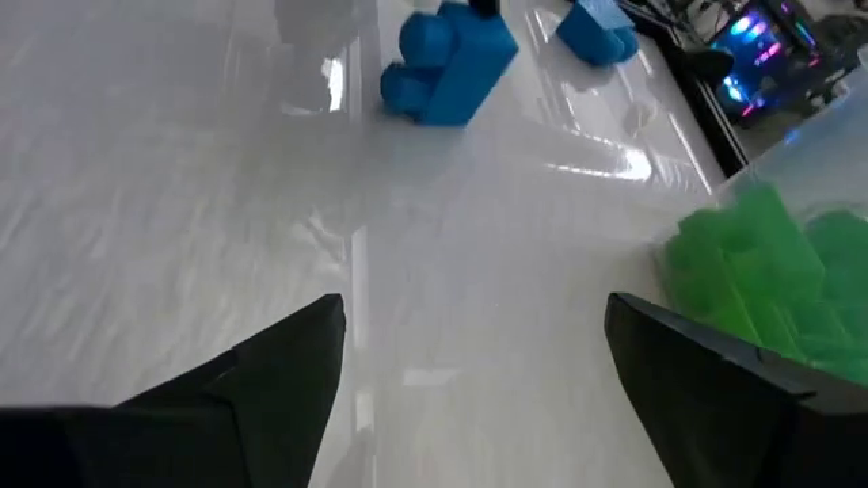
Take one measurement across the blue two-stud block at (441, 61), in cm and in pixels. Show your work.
Physical size ≈ 6.0 cm
Edge pixels: (399, 44), (494, 84)
Size in pixels = √((494 − 399)² + (84 − 44)²) = 103 px
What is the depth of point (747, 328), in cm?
23.4
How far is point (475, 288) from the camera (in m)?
0.228
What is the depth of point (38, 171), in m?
0.169
